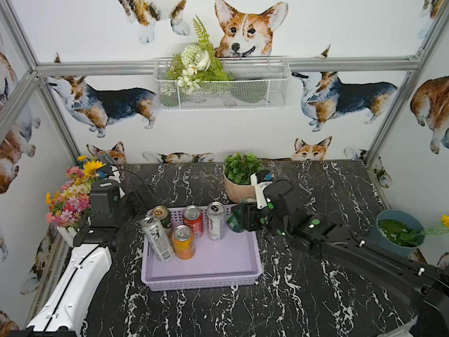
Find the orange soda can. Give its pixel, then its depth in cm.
(183, 240), 89.5 cm
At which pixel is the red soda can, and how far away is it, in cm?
(192, 217), 94.3 cm
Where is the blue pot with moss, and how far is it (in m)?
(416, 228), 0.915 m
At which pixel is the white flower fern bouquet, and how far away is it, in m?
(198, 63), 0.789 m
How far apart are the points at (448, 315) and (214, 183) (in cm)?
84.3
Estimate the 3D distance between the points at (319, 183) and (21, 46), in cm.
107.7
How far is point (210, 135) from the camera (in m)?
1.219
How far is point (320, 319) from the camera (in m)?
0.848
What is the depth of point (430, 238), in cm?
86.5
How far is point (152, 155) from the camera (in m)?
1.253
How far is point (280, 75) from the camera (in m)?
0.959
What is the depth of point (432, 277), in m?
0.459
